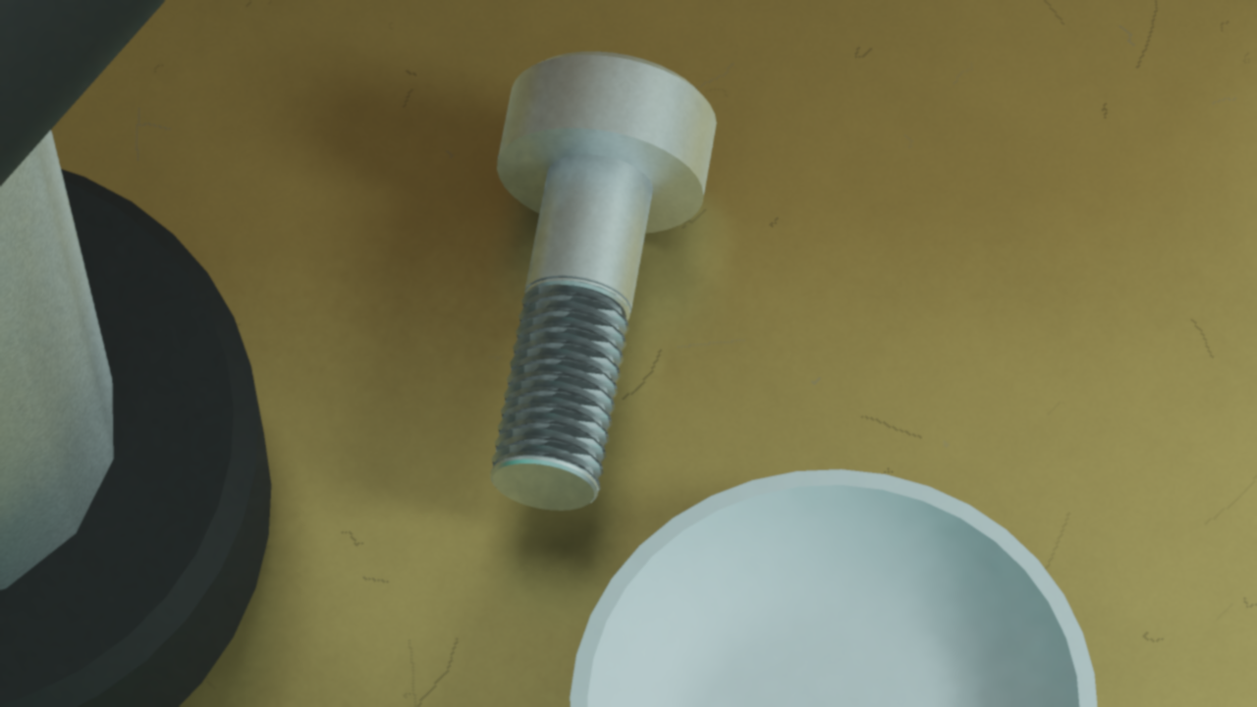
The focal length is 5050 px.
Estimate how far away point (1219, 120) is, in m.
0.94
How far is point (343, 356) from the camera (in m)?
0.92
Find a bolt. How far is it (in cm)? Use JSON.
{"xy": [596, 210], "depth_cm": 90.2}
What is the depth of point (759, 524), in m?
0.89
